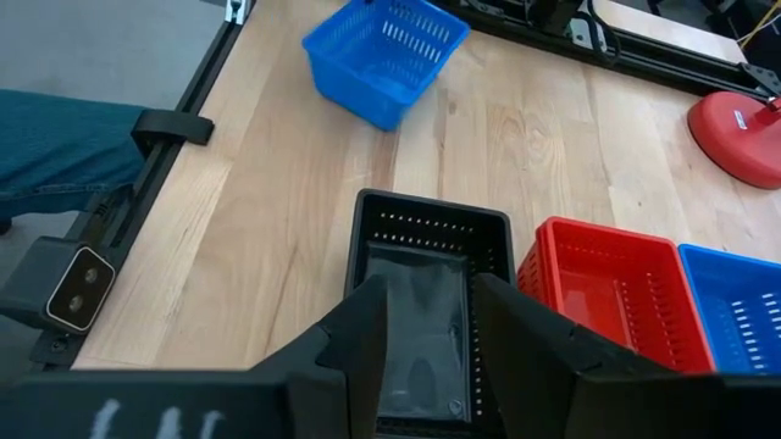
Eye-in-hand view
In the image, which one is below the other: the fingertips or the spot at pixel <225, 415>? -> The spot at pixel <225, 415>
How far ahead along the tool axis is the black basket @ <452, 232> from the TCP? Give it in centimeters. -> Approximately 18.8 centimeters
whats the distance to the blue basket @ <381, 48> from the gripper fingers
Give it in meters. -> Approximately 0.399 meters
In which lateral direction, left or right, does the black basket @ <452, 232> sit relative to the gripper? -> Right
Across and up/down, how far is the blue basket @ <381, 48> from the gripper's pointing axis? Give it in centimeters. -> Left by 2.5 centimeters; up by 8.2 centimeters
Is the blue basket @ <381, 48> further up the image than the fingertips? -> Yes
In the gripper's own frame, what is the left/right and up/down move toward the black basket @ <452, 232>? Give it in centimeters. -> Right by 3.4 centimeters; down by 6.0 centimeters
